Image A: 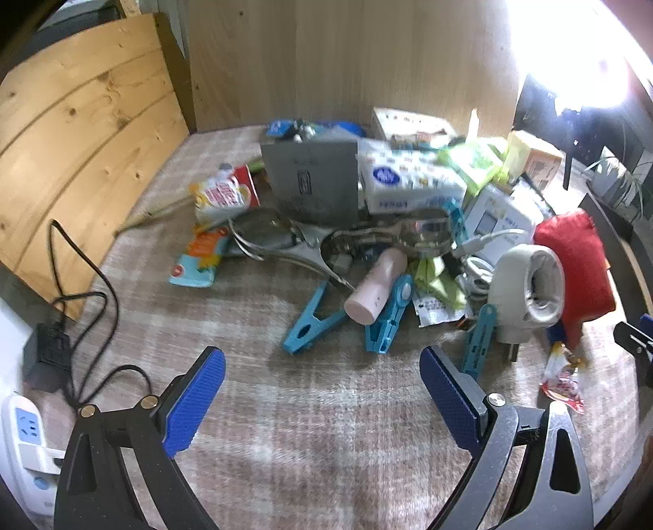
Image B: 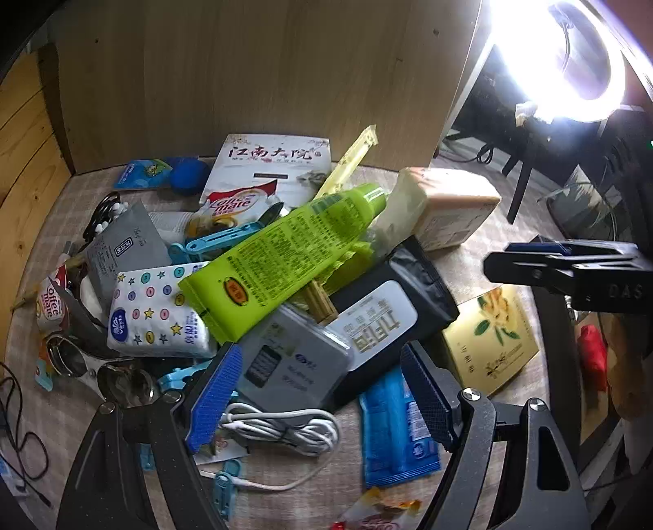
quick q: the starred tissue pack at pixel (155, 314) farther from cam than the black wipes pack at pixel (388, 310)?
No

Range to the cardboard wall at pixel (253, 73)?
19.3 cm

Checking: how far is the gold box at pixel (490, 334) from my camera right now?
18.9 cm

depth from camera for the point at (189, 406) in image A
7.1 cm

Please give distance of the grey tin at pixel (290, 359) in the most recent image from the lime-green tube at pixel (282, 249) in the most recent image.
6.5 cm

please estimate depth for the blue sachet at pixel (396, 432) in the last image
16.0 cm

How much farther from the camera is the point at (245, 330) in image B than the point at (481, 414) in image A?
7.0 cm

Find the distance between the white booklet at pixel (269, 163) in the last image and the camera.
22.2 cm

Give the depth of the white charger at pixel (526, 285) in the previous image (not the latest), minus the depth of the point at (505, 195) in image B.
-23.8 cm

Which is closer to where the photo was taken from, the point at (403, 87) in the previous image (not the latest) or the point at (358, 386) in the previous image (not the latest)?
The point at (358, 386) in the previous image (not the latest)

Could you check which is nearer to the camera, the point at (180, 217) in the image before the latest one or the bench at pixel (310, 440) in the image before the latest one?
The bench at pixel (310, 440) in the image before the latest one

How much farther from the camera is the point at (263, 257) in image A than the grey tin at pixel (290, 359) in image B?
4.9 cm

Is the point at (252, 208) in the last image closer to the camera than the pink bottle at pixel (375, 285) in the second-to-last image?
No

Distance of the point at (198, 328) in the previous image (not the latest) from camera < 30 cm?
Yes

